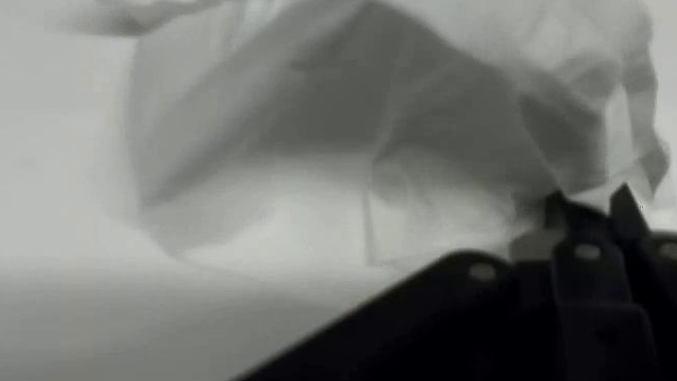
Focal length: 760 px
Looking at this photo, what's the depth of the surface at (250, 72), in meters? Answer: Around 0.157 m.
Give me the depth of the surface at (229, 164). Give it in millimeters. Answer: It's about 164 mm away.
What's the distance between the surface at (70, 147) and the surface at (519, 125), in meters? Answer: They're about 0.089 m apart.
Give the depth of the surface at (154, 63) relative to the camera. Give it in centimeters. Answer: 16.0 cm.
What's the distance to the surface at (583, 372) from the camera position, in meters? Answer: It's roughly 0.089 m from the lens.
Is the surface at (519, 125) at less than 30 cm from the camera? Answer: yes
